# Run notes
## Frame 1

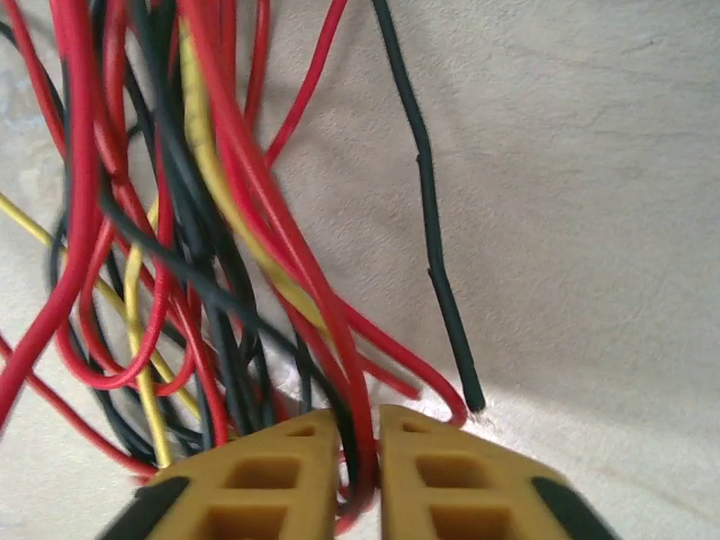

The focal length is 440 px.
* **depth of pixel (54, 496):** 162 mm.
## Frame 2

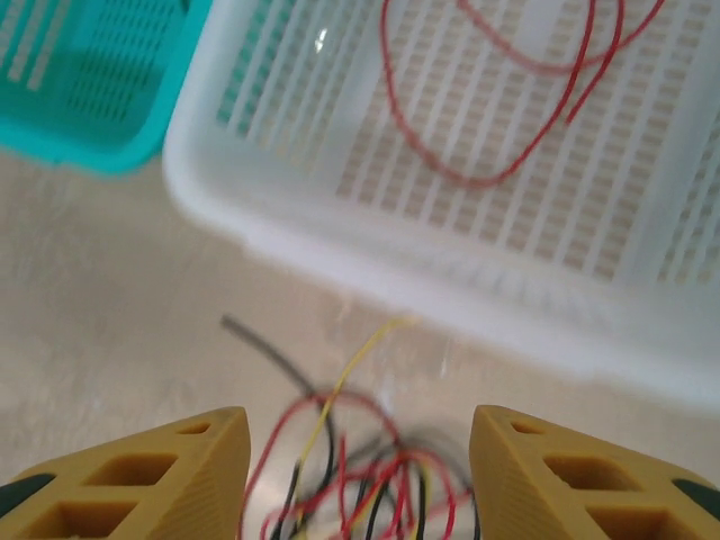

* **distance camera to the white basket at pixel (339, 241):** 181 mm.
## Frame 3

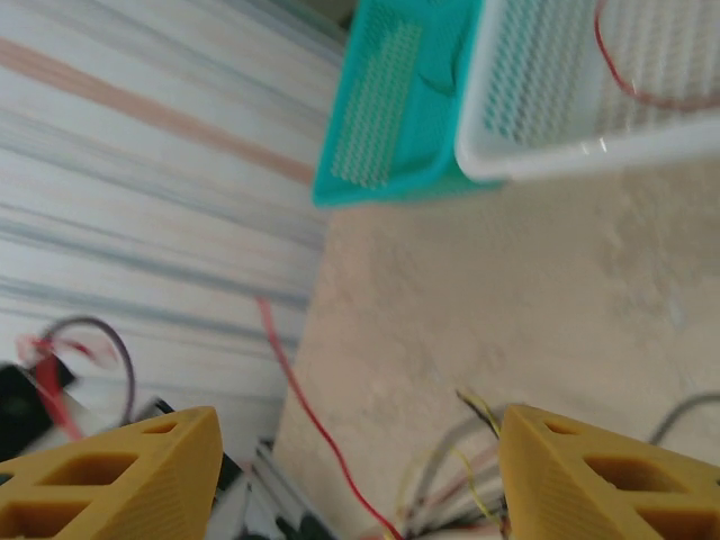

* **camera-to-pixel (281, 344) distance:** 791 mm.
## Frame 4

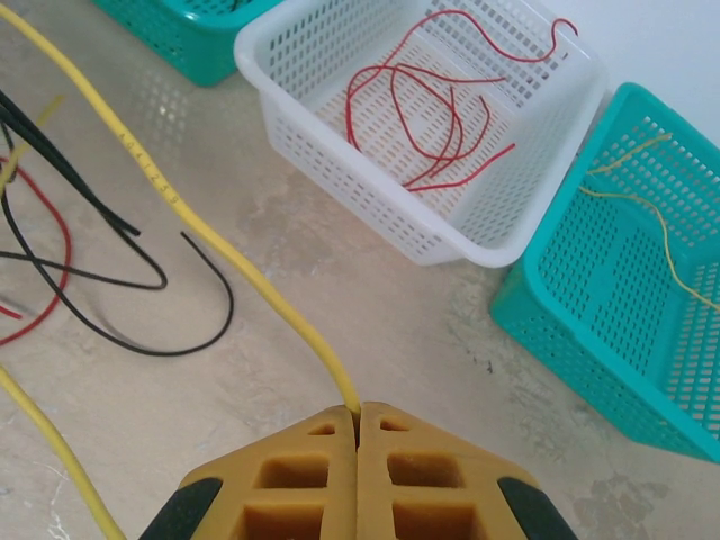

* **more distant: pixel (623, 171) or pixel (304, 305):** Pixel (623, 171).
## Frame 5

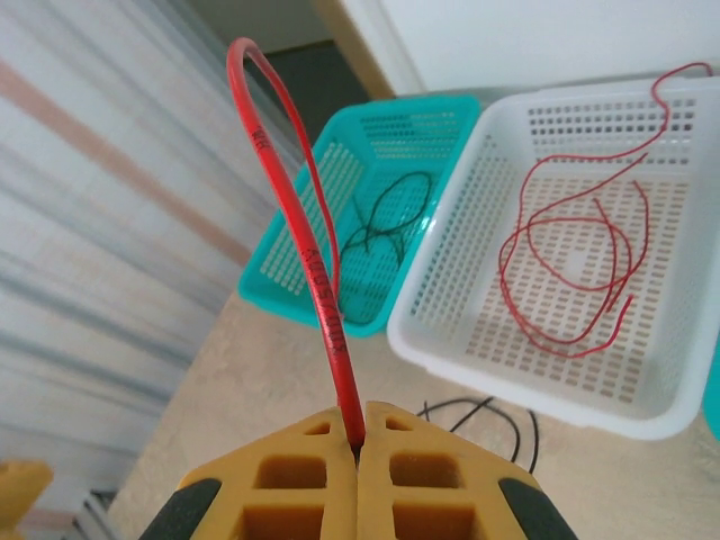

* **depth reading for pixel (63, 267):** 654 mm.
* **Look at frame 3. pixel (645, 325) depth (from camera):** 298 mm.
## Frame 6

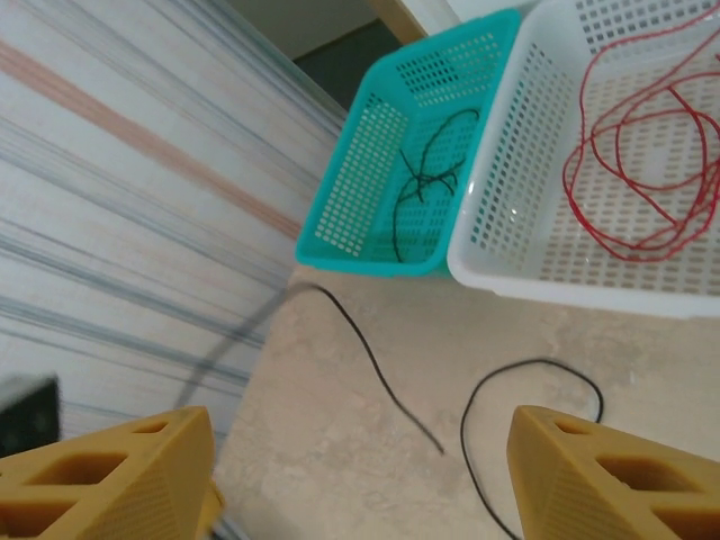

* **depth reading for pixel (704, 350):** 351 mm.
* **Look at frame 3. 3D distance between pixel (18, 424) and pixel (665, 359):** 367 mm.
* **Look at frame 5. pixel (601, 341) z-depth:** 442 mm.
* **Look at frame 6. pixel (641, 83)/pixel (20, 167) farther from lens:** Pixel (20, 167).
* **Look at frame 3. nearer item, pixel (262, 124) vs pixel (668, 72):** Pixel (668, 72).
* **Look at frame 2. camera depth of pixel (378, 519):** 260 mm.
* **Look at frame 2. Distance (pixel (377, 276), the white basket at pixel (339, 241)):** 23 mm.
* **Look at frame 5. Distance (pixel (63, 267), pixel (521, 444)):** 662 mm.
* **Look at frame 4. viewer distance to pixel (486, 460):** 69 mm.
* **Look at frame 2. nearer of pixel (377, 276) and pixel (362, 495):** Pixel (377, 276).
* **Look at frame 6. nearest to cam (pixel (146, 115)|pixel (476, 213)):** Pixel (476, 213).
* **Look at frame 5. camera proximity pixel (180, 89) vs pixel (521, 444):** Pixel (521, 444).
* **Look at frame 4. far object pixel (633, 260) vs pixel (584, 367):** Pixel (633, 260).
